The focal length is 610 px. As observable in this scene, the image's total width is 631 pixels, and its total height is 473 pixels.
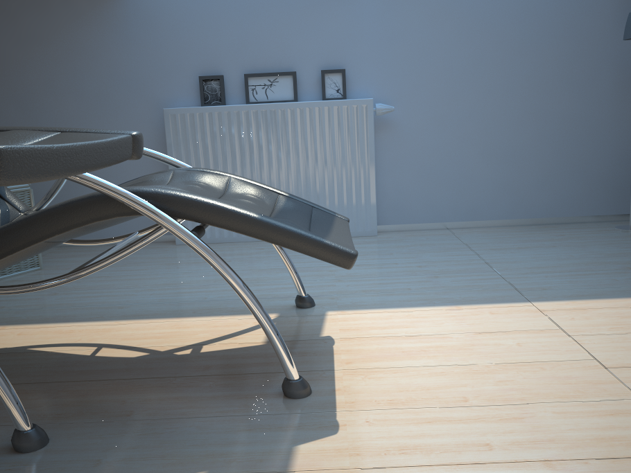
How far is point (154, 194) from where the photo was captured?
1.54 m

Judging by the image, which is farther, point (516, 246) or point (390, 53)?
point (390, 53)

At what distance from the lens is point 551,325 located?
200 centimetres

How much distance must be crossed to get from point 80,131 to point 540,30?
122 inches

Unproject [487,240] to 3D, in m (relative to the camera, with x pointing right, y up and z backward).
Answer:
(0.94, -0.02, -3.36)

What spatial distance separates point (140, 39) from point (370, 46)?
1331mm

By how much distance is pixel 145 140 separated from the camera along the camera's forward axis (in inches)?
145

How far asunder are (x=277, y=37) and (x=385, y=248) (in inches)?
54.2

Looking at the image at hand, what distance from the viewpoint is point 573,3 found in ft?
11.5

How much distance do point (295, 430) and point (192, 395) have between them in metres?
0.35

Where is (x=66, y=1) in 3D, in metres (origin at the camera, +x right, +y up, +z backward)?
(-1.42, 1.34, -3.53)

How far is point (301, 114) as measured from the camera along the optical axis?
138 inches

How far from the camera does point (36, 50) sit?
358 cm

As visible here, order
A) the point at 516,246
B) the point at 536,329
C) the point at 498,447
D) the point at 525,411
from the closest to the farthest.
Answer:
the point at 498,447 → the point at 525,411 → the point at 536,329 → the point at 516,246

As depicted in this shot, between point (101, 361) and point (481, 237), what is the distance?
7.37ft

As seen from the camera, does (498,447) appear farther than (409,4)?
No

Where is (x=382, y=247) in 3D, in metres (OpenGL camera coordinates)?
(0.36, -0.06, -3.31)

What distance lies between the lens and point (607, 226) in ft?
11.8

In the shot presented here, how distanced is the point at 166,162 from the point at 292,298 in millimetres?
718

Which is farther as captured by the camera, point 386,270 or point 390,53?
point 390,53

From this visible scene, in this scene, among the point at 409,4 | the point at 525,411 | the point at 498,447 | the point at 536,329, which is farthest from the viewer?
the point at 409,4

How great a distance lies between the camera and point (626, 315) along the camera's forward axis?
2.06m

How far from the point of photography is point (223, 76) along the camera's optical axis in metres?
3.57
